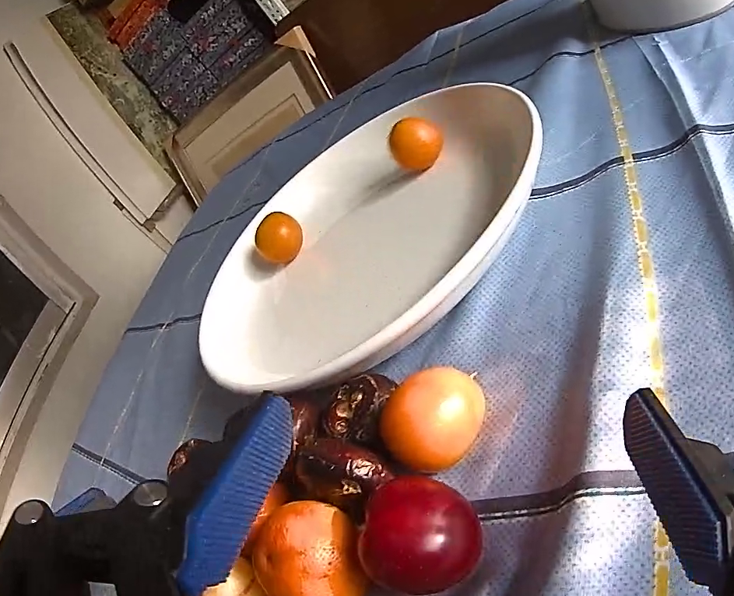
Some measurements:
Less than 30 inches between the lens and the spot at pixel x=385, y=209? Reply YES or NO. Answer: YES
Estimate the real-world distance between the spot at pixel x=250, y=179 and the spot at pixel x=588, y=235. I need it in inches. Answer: I'd say 21.5 inches.
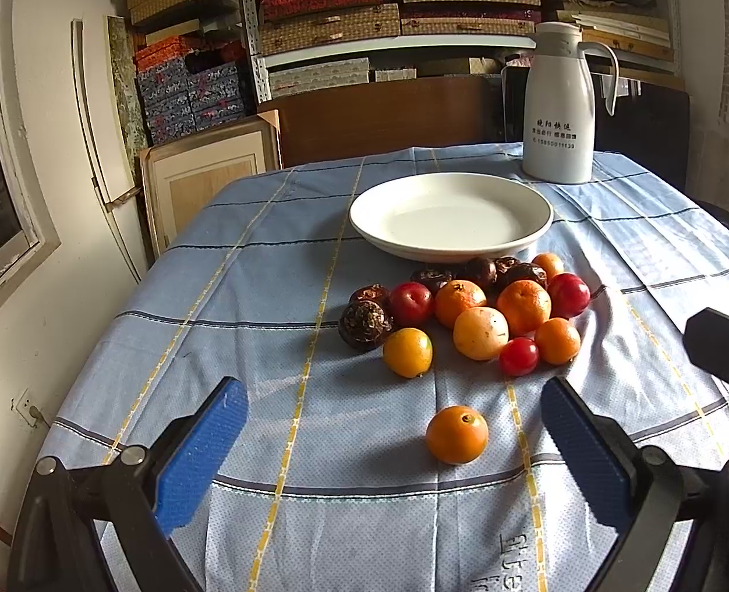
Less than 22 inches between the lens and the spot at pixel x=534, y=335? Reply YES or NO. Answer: YES
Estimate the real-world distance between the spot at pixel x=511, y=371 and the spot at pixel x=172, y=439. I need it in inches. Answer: I'd say 9.1 inches.
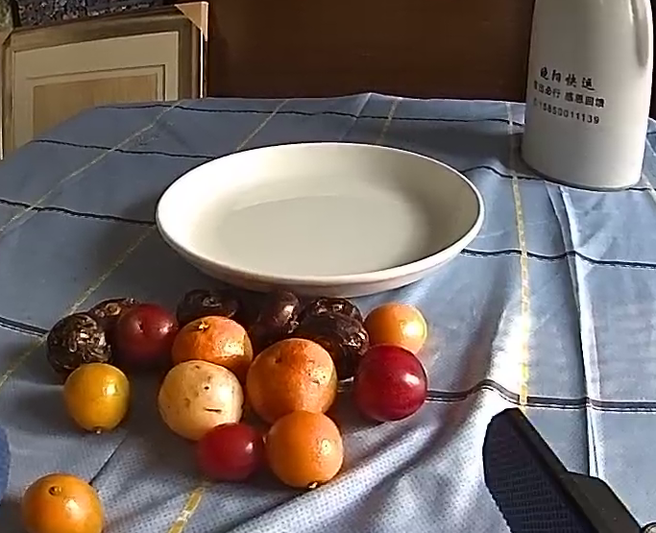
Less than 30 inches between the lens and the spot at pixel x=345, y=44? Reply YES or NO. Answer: NO
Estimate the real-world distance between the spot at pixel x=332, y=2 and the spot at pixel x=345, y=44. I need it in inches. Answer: I'd say 4.2 inches.
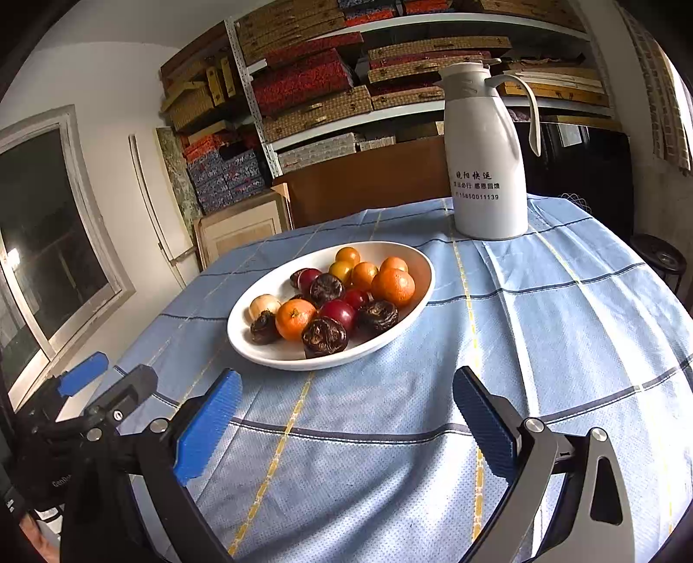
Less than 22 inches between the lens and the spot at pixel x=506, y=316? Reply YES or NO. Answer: YES
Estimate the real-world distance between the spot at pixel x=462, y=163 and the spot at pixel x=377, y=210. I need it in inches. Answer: I'd say 12.9 inches.
